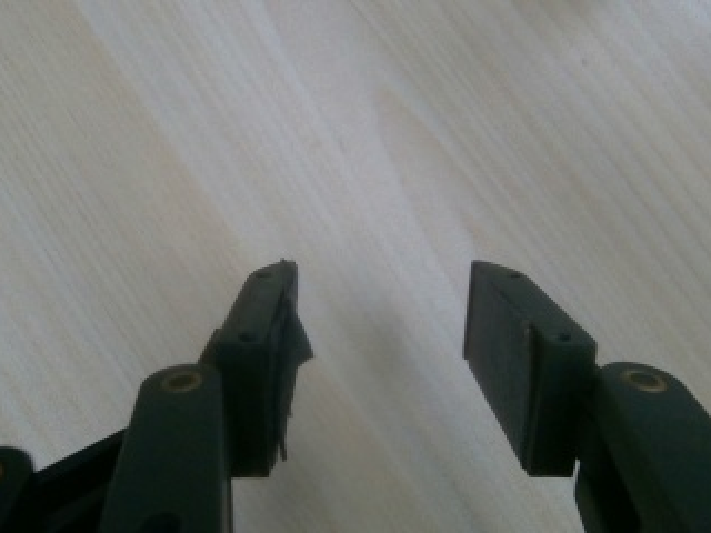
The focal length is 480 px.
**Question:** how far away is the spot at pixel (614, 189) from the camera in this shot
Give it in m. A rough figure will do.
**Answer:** 0.16m.

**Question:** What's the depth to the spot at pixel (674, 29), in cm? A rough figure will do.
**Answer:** 17cm.

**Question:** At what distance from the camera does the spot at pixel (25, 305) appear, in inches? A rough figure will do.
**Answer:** 6in.

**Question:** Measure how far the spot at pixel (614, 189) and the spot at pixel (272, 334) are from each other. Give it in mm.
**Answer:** 138mm.

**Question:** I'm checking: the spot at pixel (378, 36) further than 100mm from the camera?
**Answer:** Yep.

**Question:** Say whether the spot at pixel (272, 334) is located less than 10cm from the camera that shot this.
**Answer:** Yep.

